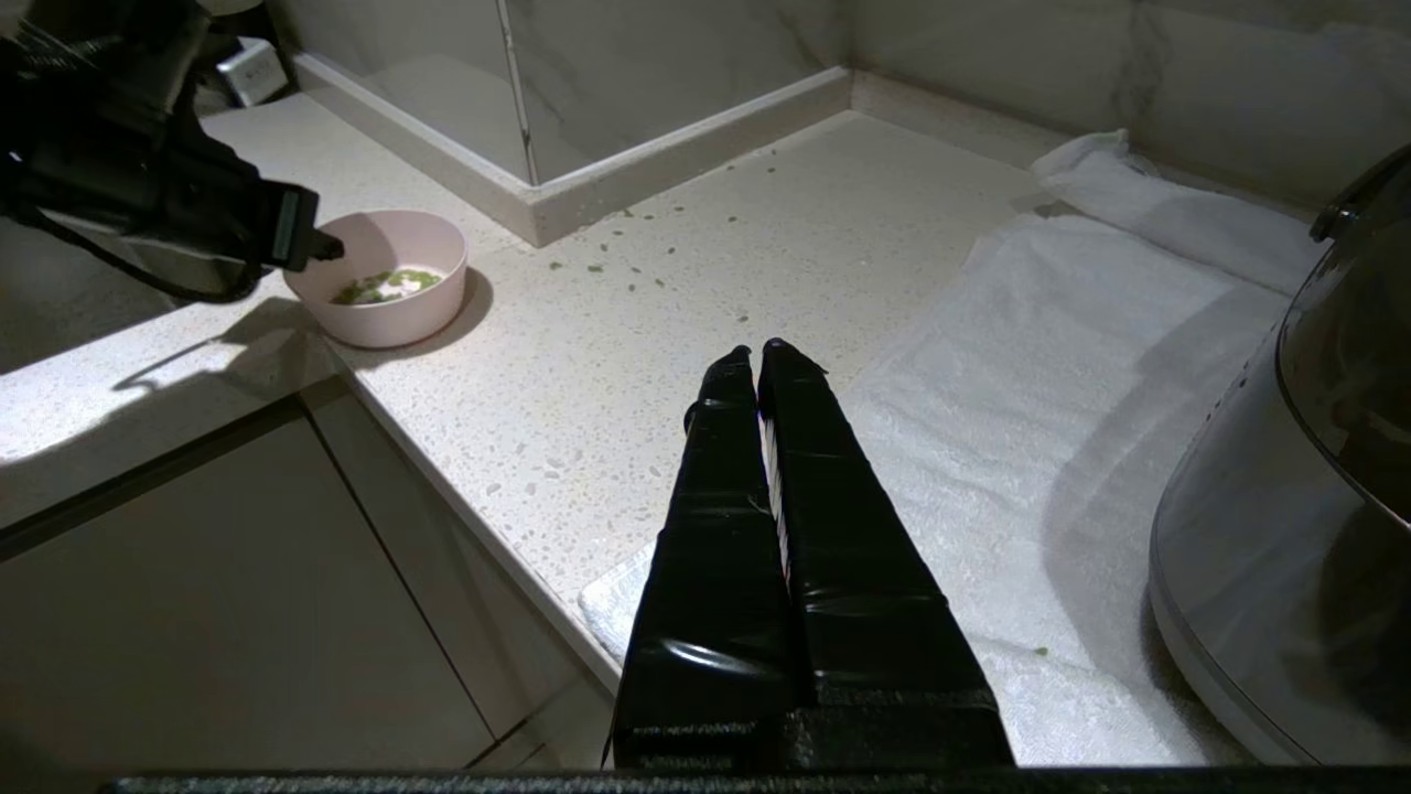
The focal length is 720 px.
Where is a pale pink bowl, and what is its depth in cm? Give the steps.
Pixel: (379, 313)
Opposite edges: (284, 279), (465, 279)
Apparent size = 465 - 284 = 181 px
True size ≈ 11.8 cm
Depth = focal length · true size / apparent size = 720 · 11.8 / 181 = 46.9 cm
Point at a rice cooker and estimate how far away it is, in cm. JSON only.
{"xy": [1301, 529], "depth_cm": 22.9}
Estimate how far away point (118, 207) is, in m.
0.342
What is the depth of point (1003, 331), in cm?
48.2
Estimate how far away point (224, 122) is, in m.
0.769
